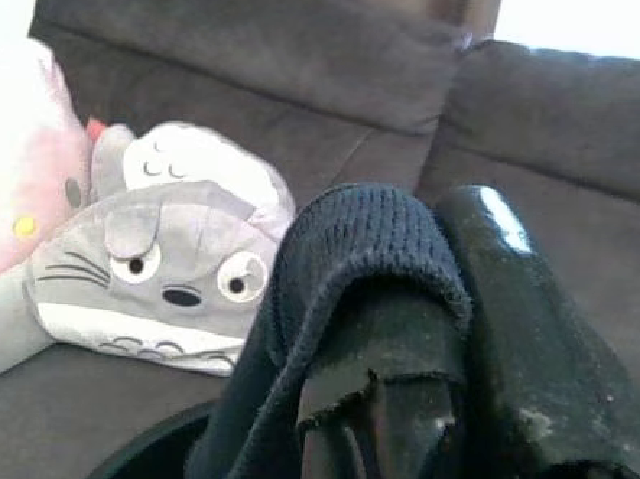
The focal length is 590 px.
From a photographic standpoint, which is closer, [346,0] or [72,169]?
[72,169]

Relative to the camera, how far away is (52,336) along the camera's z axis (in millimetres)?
721

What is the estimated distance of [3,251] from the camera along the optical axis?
0.723 metres

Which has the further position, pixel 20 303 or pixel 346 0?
pixel 346 0

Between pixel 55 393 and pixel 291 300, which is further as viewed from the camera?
pixel 55 393

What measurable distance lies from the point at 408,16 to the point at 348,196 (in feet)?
3.328

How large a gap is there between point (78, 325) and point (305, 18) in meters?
0.615

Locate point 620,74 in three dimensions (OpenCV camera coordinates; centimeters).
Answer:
(46.1, -25.4, 87.5)

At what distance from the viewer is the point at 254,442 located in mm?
76

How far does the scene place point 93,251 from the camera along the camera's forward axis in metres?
0.688

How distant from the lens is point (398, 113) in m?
0.955

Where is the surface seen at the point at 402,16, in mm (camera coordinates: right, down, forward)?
(143, -386, 1000)

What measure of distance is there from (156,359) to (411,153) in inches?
20.16

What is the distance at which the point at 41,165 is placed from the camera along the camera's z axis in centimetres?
79.1

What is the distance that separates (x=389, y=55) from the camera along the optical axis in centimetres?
95.7

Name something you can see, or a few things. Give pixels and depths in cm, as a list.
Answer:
- dark navy garment [350,270]: 6.2 cm

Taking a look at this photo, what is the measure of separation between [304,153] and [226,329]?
37.7 centimetres

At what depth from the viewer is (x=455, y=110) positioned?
94.3 cm
